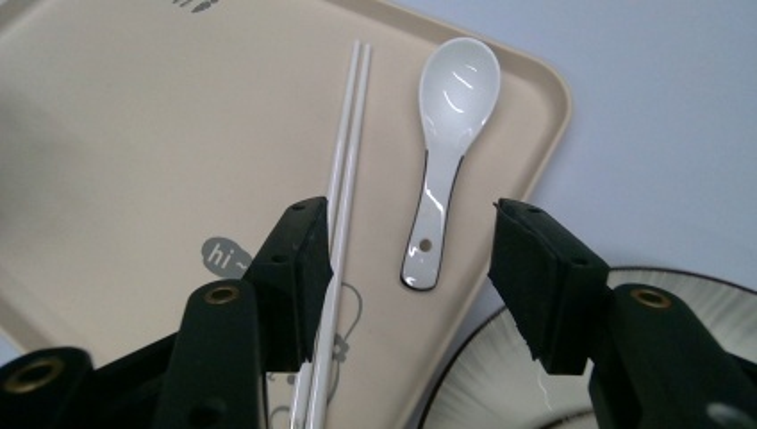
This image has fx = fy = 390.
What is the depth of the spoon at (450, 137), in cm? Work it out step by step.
Real size ≈ 13.6 cm
Edge pixels: (425, 290), (467, 37)
Apparent size = √((467 - 425)² + (290 - 37)²) = 256 px
Distance from the camera = focal length × real size / apparent size = 390 × 13.6 / 256 = 20.7 cm
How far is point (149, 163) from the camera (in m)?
0.225
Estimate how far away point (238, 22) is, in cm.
26.4
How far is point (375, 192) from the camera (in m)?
0.205
